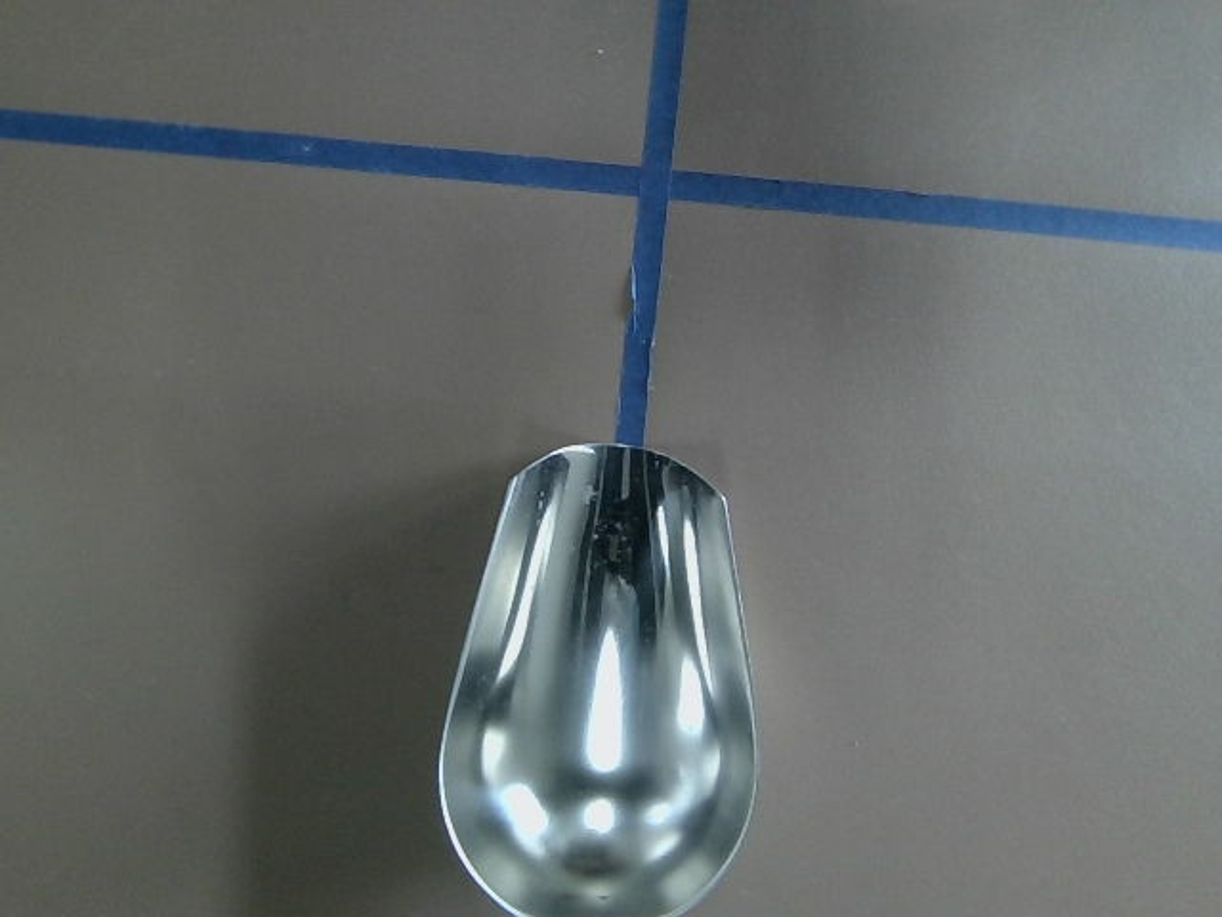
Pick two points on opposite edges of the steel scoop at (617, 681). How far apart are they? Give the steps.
Actual size ≈ 9.4 cm
Edges: (457, 681), (749, 681)
Apparent size = 749 - 457 = 292 px
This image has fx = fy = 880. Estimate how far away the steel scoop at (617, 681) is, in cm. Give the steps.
Depth = focal length * actual size / apparent size = 880 * 9.4 / 292 = 28.3 cm
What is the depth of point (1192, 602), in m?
0.312
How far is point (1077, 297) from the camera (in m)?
0.305
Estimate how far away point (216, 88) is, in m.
0.300
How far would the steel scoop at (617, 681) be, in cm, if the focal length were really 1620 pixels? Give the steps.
Depth = focal length * actual size / apparent size = 1620 * 9.4 / 292 = 52.2 cm
